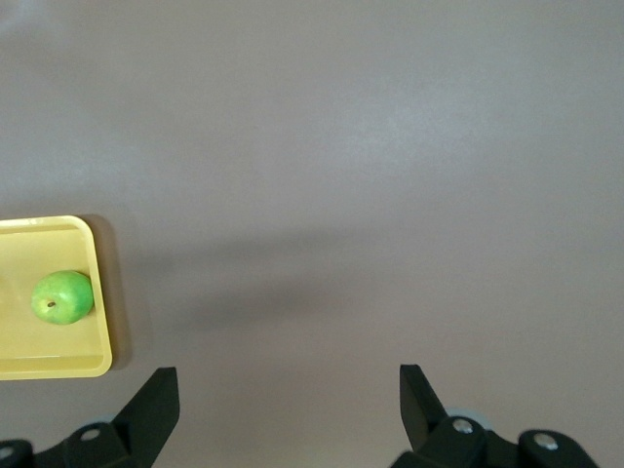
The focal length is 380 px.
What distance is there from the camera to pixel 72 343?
24.61 inches

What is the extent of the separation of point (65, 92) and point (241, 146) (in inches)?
11.21

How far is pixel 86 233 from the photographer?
0.57 m

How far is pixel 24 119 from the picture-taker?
58.2 centimetres

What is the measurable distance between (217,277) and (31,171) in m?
0.34

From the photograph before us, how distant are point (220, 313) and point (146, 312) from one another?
125 mm

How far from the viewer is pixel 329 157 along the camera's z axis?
0.55m

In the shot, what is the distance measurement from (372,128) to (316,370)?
382 mm

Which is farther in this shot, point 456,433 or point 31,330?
point 31,330

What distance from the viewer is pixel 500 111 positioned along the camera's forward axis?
0.52 metres

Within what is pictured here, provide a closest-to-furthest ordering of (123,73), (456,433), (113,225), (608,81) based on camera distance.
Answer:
(456,433), (608,81), (123,73), (113,225)

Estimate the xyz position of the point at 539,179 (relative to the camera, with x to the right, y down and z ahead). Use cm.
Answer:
(31.8, -7.9, 52.8)

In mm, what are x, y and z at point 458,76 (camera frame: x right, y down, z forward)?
(199, -220, 517)

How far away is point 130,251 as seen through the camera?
59.9 cm

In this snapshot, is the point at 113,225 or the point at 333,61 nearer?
the point at 333,61

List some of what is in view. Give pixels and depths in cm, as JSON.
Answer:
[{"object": "apple", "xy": [63, 297], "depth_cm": 54.7}, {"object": "tray", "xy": [40, 234], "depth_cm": 59.5}]

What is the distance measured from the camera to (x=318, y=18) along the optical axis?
1.714 feet

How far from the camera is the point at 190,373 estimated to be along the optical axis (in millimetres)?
624
